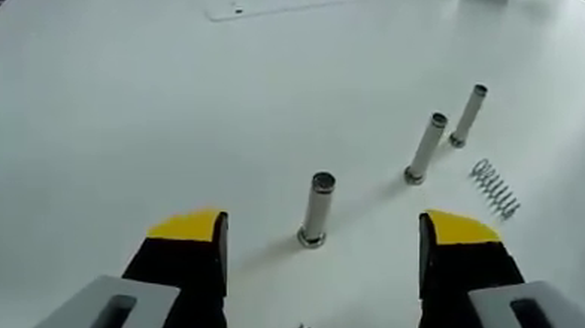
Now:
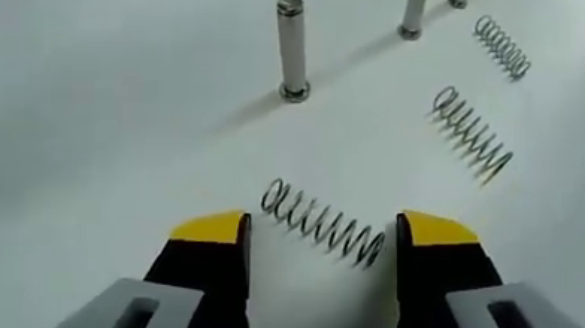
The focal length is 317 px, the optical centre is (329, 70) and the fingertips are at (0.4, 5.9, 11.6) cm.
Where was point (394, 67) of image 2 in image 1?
[400, 214]
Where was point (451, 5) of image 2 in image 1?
[451, 144]
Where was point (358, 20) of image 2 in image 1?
[367, 162]
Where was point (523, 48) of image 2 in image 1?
[513, 190]
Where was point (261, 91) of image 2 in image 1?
[279, 233]
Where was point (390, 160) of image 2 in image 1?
[395, 304]
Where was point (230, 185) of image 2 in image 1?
[255, 323]
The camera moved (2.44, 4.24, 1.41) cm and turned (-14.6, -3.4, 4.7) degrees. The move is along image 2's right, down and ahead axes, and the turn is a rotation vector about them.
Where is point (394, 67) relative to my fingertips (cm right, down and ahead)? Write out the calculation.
Same point in image 1: (400, 214)
Lens distortion: too large to triangulate
Depth ≈ 19.0 cm
Right of the camera = (x − centre x) × depth / focal length = (394 − 329) × 19.0 / 317 = 3.9 cm
Down from the camera = (y − centre y) × depth / focal length = (67 − 70) × 19.0 / 317 = -0.2 cm
Offset = (right, down, depth) − fingertips = (3.9, -0.2, 19.0) − (0.4, 5.9, 11.6) = (3.5, -6.1, 7.4) cm
Between the fingers? no
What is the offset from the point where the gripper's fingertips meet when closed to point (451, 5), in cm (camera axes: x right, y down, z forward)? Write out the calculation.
Same point in image 1: (451, 144)
Lens distortion: too large to triangulate
Depth ≈ 24.2 cm
Right of the camera ≈ 10.0 cm
Down from the camera ≈ -5.3 cm
Offset = (right, down, depth) − fingertips = (10.0, -5.3, 24.2) − (0.4, 5.9, 11.6) = (9.6, -11.2, 12.6) cm
Between the fingers? no
